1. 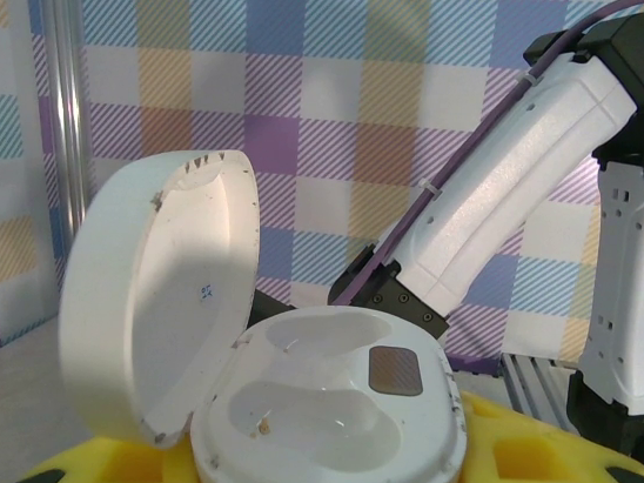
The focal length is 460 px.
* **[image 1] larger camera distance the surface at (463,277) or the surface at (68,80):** the surface at (68,80)
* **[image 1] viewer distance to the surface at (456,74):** 25 inches
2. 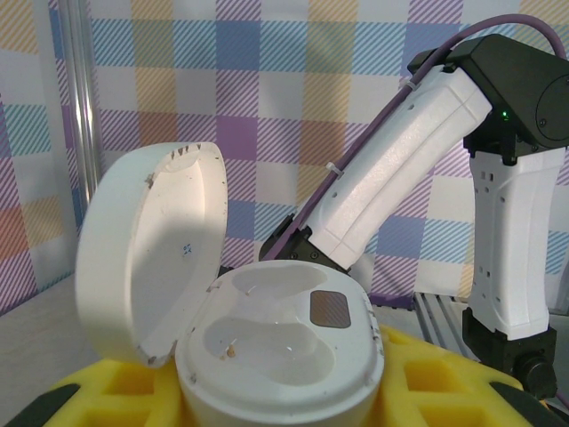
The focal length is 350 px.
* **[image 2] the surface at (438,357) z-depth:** 3 inches
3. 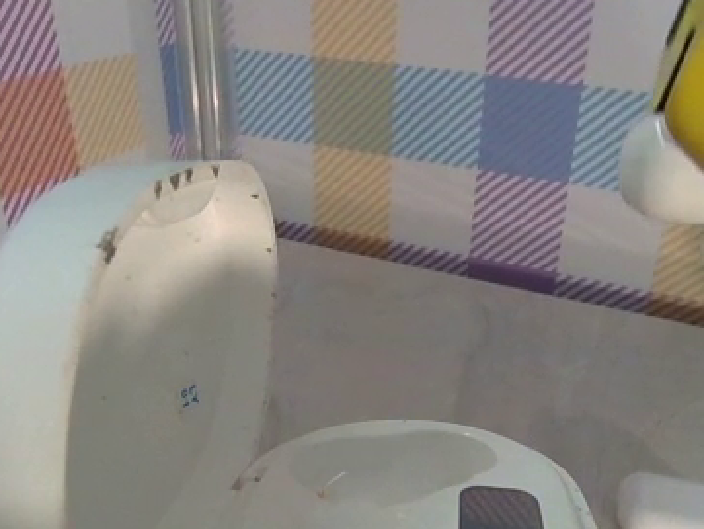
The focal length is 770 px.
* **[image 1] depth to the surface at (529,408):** 23 inches
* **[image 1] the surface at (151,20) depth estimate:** 28 inches
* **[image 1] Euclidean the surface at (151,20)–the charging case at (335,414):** 31 inches
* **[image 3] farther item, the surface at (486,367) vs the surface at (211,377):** the surface at (486,367)
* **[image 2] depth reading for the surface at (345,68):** 26 inches
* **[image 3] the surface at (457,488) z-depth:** 3 inches
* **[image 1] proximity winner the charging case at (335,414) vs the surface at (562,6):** the charging case at (335,414)
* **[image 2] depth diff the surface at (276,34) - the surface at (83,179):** -5 inches
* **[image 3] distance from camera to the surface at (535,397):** 20 inches
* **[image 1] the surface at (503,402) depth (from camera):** 24 inches
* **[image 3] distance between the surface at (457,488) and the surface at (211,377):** 1 inch
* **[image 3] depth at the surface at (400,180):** 30 inches
